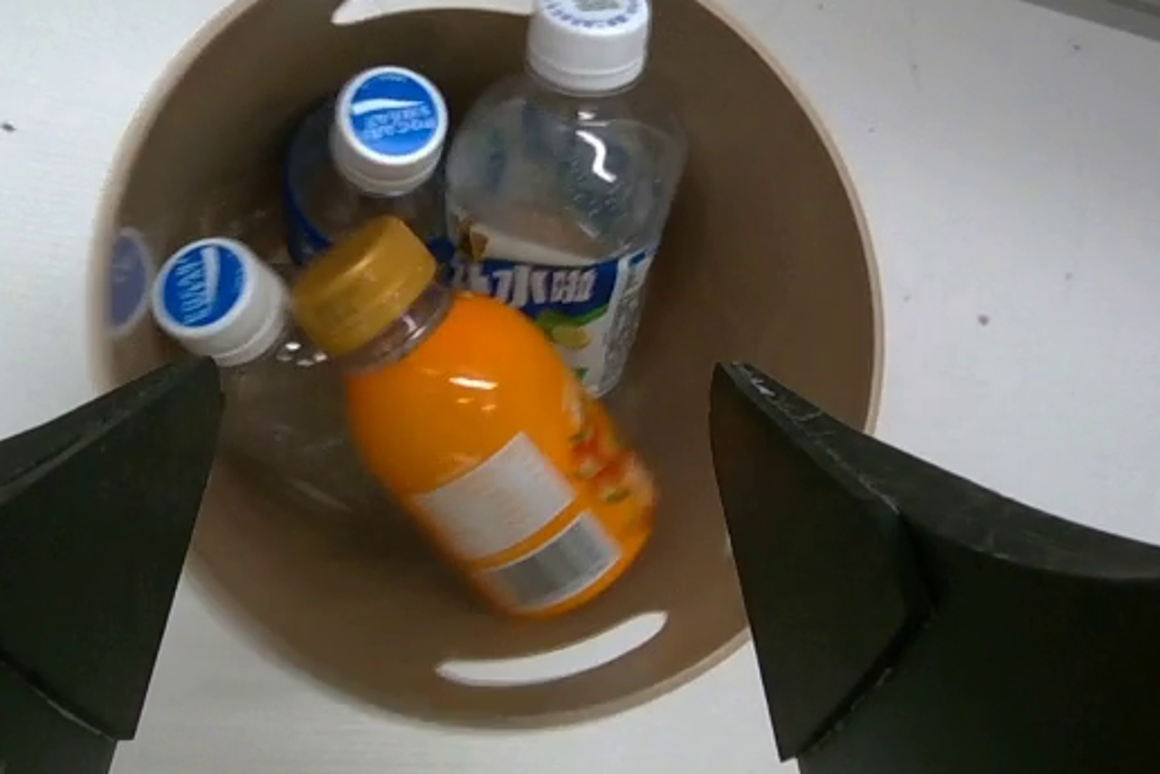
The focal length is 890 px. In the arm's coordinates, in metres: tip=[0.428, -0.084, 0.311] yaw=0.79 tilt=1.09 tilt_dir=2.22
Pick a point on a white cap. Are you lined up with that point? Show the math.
White cap: at (590, 19)
Going straight down, the gripper lands at: (387, 403)
Gap right in the image ≈ 0.041 m
Gap up in the image ≈ 0.093 m
Image right, in the arm's axes = (cos(yaw), sin(yaw)) = (cos(0.79), sin(0.79)) = (0.704, 0.710)
Image up, in the arm's axes = (-sin(yaw), cos(yaw)) = (-0.710, 0.704)
Move = gap right × image right + gap up × image up = 0.041 × (0.704, 0.710) + 0.093 × (-0.710, 0.704) = (-0.037, 0.095) m
Goal = tip + move = (0.428, -0.084) + (-0.037, 0.095) = (0.391, 0.011) m
Length of the move = √((-0.037)² + 0.095²) = 0.102 m
Lined up (within 0.02 m)? 0.102 ≥ 0.02, so no
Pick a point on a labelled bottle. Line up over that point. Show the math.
Labelled bottle: at (565, 158)
Going straight down, the gripper lands at: (387, 403)
Gap right in the image ≈ 0.043 m
Gap up in the image ≈ 0.066 m
Image right, in the arm's axes = (cos(yaw), sin(yaw)) = (cos(0.79), sin(0.79)) = (0.704, 0.710)
Image up, in the arm's axes = (-sin(yaw), cos(yaw)) = (-0.710, 0.704)
Move = gap right × image right + gap up × image up = 0.043 × (0.704, 0.710) + 0.066 × (-0.710, 0.704) = (-0.017, 0.077) m
Goal = tip + move = (0.428, -0.084) + (-0.017, 0.077) = (0.411, -0.007) m
Length of the move = √((-0.017)² + 0.077²) = 0.079 m
Already lined up (within 0.02 m)? 0.079 ≥ 0.02, so no
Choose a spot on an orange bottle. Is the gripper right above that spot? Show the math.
Orange bottle: at (479, 430)
Going straight down, the gripper lands at: (387, 403)
Gap right in the image ≈ 0.023 m
Gap up in the image ≈ -0.007 m
Image right, in the arm's axes = (cos(yaw), sin(yaw)) = (cos(0.79), sin(0.79)) = (0.704, 0.710)
Image up, in the arm's axes = (-sin(yaw), cos(yaw)) = (-0.710, 0.704)
Move = gap right × image right + gap up × image up = 0.023 × (0.704, 0.710) + (-0.007) × (-0.710, 0.704) = (0.021, 0.011) m
Goal = tip + move = (0.428, -0.084) + (0.021, 0.011) = (0.449, -0.073) m
Length of the move = √(0.021² + 0.011²) = 0.024 m
Lined up (within 0.02 m)? 0.024 ≥ 0.02, so no
